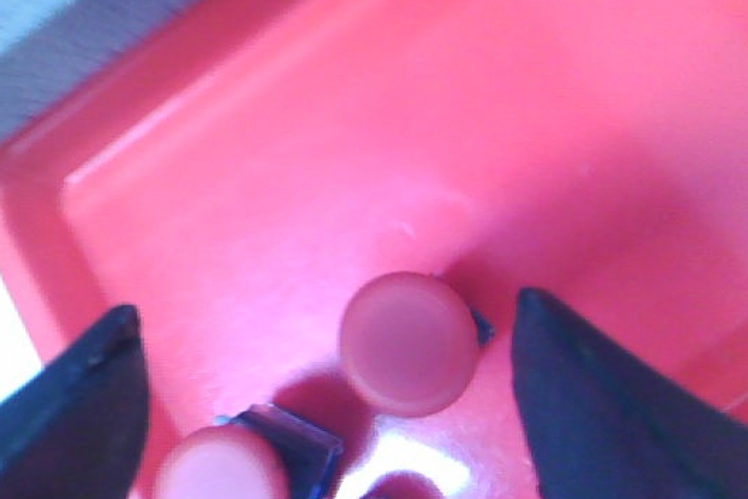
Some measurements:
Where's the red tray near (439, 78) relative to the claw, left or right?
right
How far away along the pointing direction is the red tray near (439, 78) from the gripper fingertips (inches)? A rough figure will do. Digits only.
7
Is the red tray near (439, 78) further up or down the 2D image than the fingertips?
up
